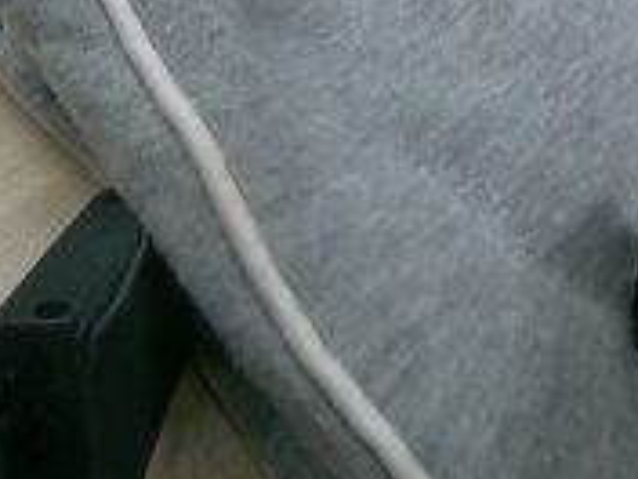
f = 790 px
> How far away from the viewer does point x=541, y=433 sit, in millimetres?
The camera is 86 mm from point x=541, y=433.
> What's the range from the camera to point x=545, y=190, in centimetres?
9.8 cm.
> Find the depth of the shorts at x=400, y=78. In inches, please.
It's 4.0 in away.
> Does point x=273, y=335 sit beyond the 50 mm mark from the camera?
Yes.
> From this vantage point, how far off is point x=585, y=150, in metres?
0.100 m from the camera.
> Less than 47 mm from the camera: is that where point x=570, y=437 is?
No.
